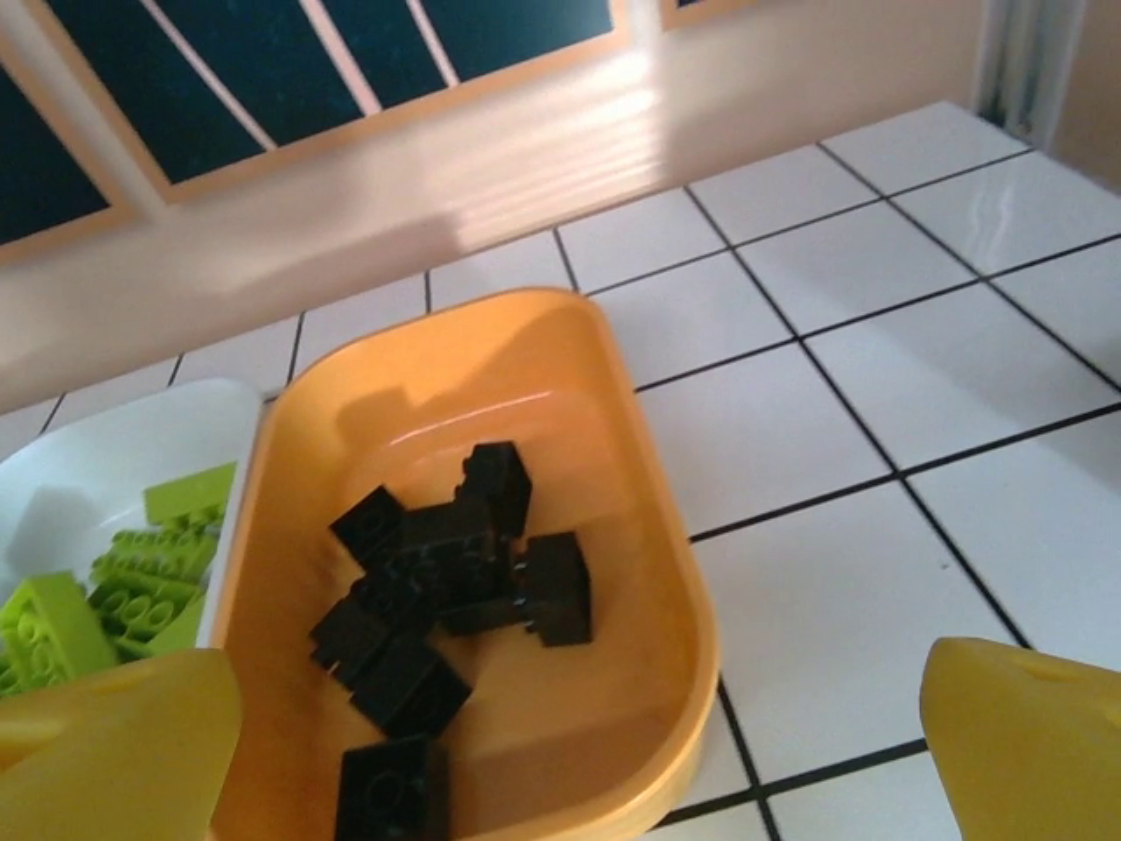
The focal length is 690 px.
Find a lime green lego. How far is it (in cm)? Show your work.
Position in the image: (193, 500)
Endpoints: (187, 478), (202, 524)
Size in the image = √((202 − 187)² + (524 − 478)²) = 48 px
Physical size ≈ 2.5 cm
Depth = focal length × physical size / size in the image = 690 × 2.5 / 48 = 35.9 cm
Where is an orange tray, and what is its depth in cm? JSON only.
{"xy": [573, 743], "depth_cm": 24.1}
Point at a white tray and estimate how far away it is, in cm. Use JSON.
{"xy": [72, 489], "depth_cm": 36.6}
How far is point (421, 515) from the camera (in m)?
0.258
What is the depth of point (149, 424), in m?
0.359
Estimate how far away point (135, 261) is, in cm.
48.3
